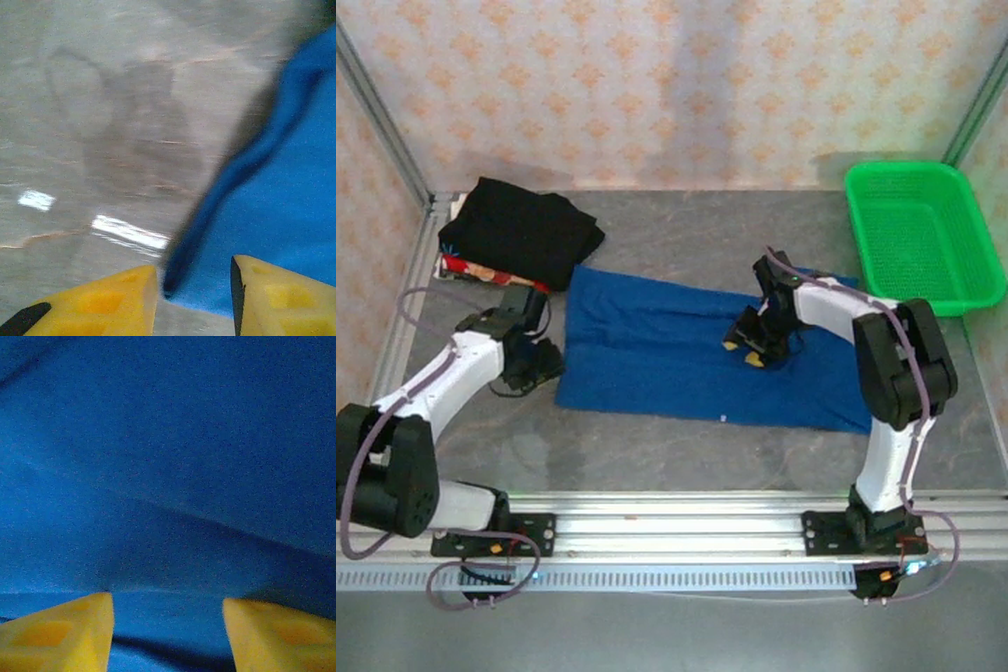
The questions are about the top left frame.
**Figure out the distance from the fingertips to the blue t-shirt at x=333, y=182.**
Approx. 97 millimeters

